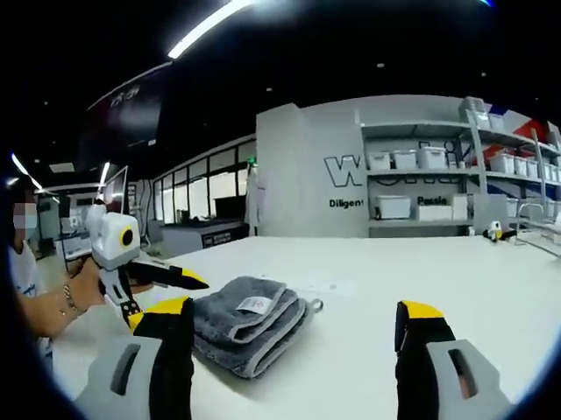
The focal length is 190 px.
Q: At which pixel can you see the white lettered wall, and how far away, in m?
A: (346, 171), 2.5 m
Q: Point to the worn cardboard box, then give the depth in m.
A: not found
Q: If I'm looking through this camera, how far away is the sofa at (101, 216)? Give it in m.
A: not in the image
